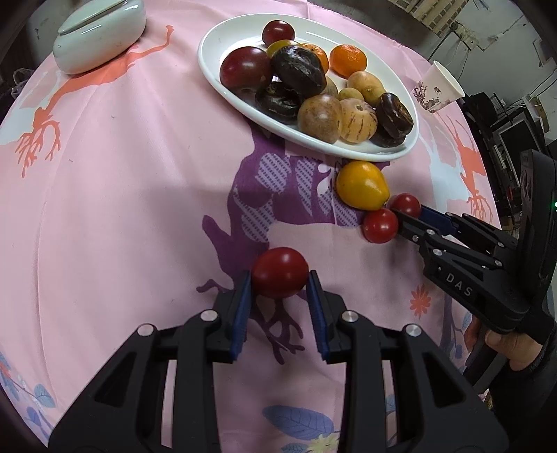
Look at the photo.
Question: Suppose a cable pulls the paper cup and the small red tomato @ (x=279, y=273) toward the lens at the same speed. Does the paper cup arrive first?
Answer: No

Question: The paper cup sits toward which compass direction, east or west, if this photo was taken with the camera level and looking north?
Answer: East

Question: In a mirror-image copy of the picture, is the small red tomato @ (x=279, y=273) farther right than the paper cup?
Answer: Yes

